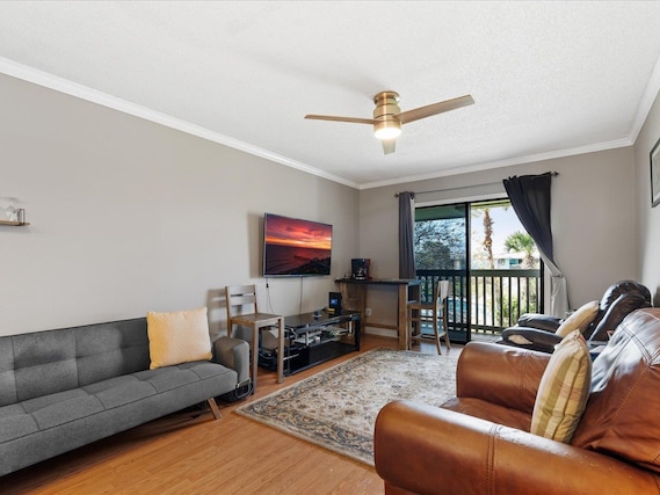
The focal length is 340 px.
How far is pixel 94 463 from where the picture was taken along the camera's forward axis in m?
2.05

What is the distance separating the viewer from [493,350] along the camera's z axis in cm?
180

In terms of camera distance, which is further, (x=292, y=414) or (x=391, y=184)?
(x=391, y=184)

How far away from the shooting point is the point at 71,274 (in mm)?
2583

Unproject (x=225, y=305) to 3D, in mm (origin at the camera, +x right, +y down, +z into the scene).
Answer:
(-1097, 613, 3600)

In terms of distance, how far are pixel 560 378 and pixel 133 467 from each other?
226 cm

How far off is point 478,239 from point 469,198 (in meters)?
0.93

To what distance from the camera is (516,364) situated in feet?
5.51

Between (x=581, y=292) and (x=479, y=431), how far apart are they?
379 cm

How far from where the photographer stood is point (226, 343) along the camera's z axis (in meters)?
2.84

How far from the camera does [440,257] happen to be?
509 cm

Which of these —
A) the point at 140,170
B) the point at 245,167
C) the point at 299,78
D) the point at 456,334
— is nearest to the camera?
the point at 299,78

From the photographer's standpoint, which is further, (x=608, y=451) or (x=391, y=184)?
(x=391, y=184)

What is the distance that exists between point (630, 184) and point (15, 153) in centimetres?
557

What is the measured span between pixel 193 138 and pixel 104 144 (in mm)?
790

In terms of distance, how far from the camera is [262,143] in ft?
12.5

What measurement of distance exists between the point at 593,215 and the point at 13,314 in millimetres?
5425

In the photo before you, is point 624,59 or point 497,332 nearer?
point 624,59

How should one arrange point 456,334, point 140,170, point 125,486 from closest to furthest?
1. point 125,486
2. point 140,170
3. point 456,334

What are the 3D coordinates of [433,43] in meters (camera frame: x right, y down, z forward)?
(0.63, -1.24, 2.02)

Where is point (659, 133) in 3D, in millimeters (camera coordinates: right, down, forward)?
(2488, -857, 2452)

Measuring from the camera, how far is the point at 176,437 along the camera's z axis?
2.31 meters

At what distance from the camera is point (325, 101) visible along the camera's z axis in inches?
109
